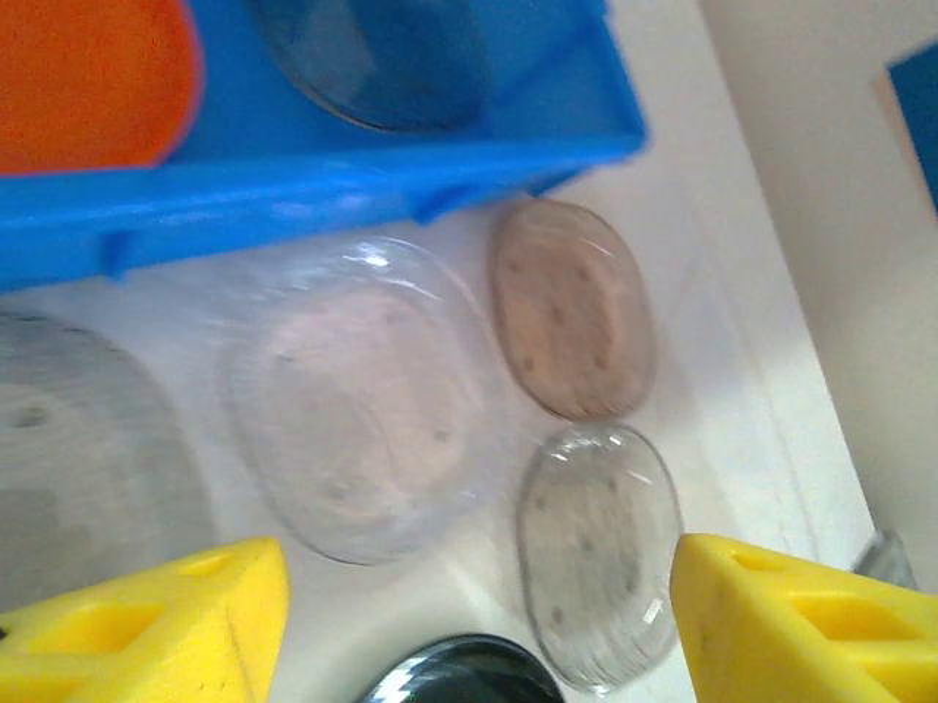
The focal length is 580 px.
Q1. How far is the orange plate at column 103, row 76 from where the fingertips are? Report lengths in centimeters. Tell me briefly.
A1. About 24.2 centimetres from the orange plate.

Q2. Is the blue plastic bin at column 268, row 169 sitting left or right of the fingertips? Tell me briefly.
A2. Left, that's it.

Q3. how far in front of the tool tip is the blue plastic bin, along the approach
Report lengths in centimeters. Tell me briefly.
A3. Around 10.5 centimetres forward.

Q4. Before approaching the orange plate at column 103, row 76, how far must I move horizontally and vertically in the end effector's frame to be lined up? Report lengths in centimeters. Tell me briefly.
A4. You'd move 14.7 centimetres left and 7.2 centimetres up.

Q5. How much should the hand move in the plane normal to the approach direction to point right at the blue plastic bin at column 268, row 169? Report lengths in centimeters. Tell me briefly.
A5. Move the gripper 6.1 centimetres left and 4.7 centimetres up.

